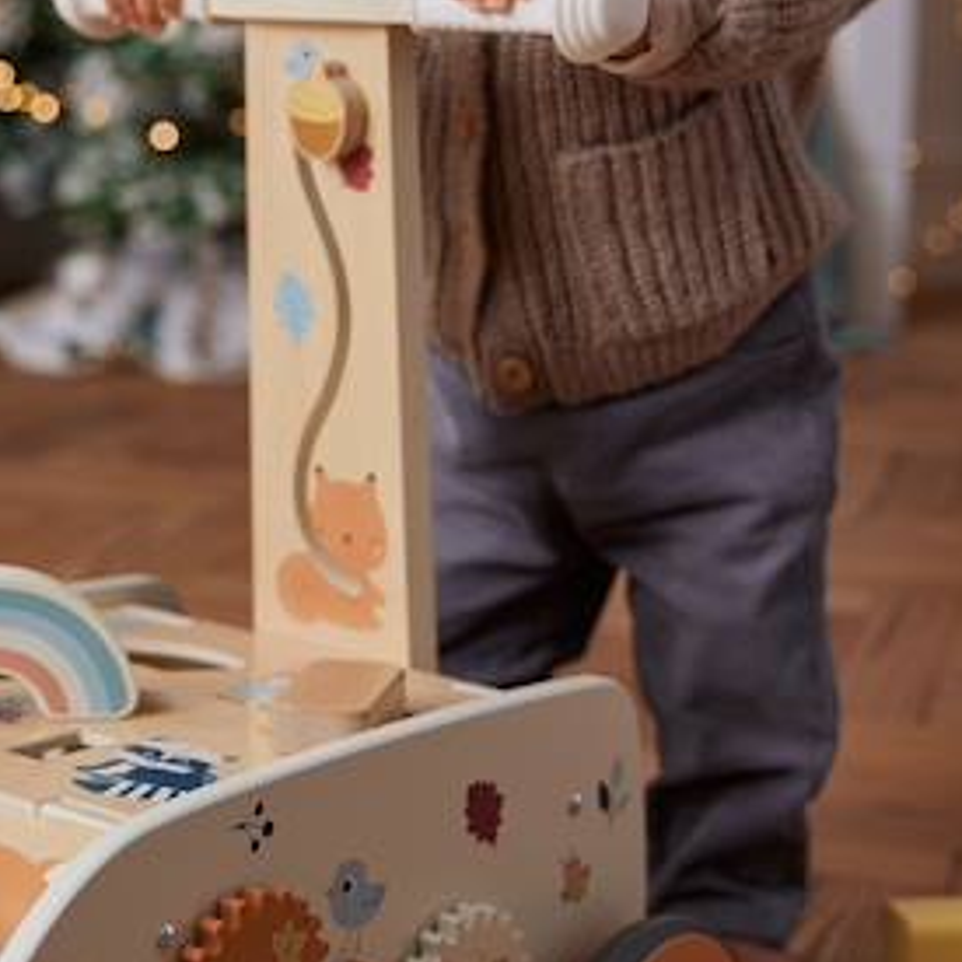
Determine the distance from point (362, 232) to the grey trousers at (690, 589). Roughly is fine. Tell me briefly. The distance is about 0.3 m.
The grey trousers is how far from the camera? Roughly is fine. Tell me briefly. The depth is 1.9 m.
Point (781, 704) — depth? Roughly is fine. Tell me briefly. The depth is 1.9 m.
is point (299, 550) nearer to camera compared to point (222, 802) No.
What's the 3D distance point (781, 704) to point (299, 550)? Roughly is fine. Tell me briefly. About 0.3 m.
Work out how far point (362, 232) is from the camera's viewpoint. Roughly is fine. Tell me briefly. Estimated at 1.7 m.
